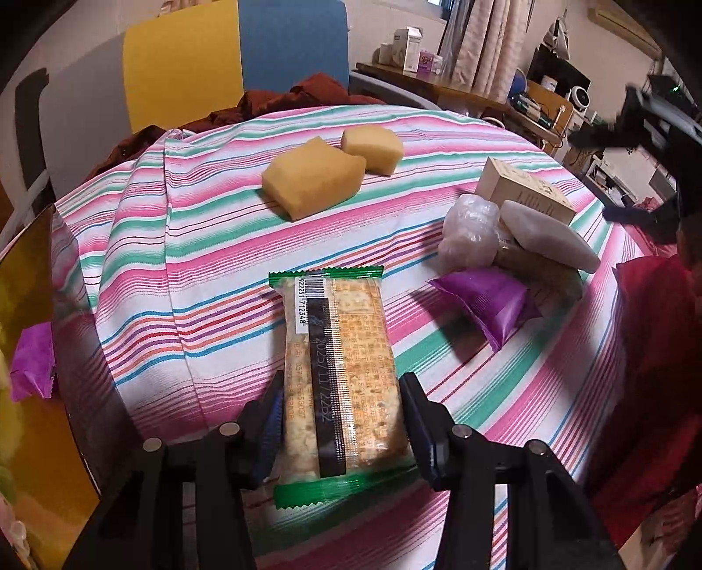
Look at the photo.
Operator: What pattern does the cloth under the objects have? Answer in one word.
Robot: Striped
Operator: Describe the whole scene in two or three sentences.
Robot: A black gripper is holding or closing around a clear packet of crackers with green ends, above a surface covered in colourful cloth. Other items lie on the cloth, including two tan blocks, a shiny purple packet, a small box and a whitish rounded object. Behind it are a chair with a grey, yellow and blue back, and a cluttered room with a curtain and a wooden desk.
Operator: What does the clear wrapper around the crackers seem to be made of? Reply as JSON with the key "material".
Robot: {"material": "plastic"}
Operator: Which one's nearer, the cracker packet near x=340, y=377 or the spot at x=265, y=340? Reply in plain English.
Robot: From the camera's viewpoint, the closer of the cracker packet near x=340, y=377 and the spot at x=265, y=340 is the cracker packet near x=340, y=377.
